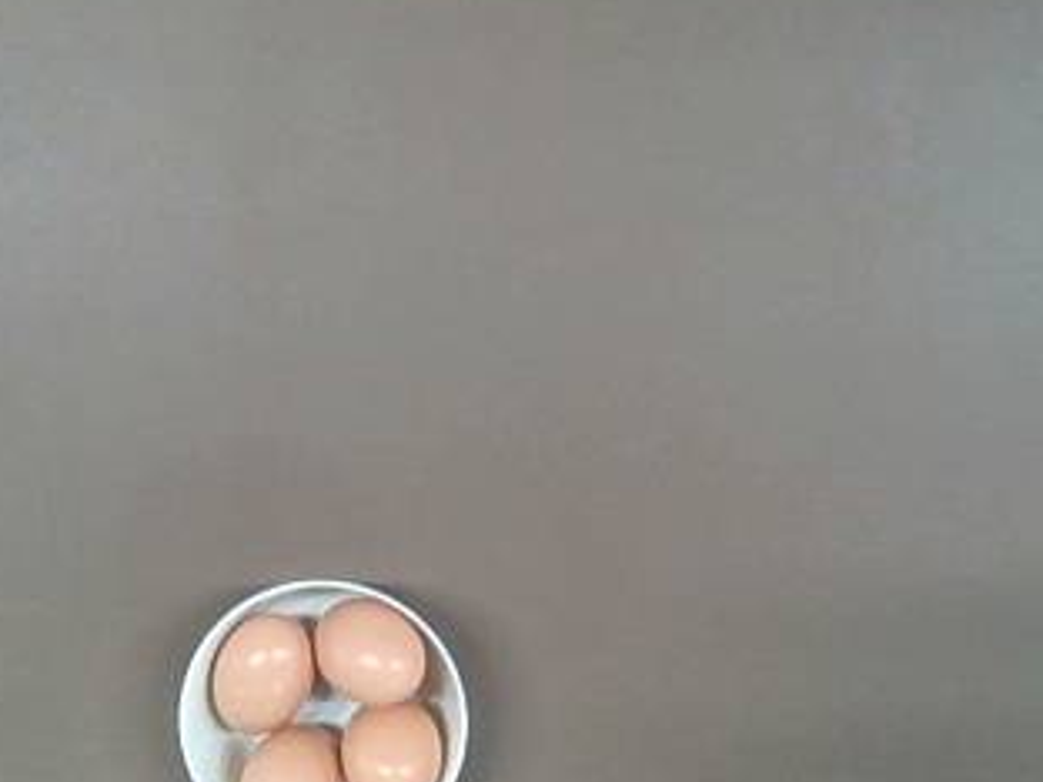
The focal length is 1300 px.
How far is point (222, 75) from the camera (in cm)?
56.4
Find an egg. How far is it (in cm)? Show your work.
Pixel: (265, 663)
Edges: (262, 616), (262, 730)
Size in the image = 730 - 616 = 114 px
True size ≈ 4.7 cm
Distance = focal length · true size / size in the image = 1300 · 4.7 / 114 = 53.6 cm
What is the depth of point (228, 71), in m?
0.564
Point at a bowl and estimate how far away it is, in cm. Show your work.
Pixel: (215, 750)
Edges: (178, 721), (466, 721)
Size in the image = 466 - 178 = 288 px
True size ≈ 12.1 cm
Distance = focal length · true size / size in the image = 1300 · 12.1 / 288 = 54.6 cm
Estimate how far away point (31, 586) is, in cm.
57.8
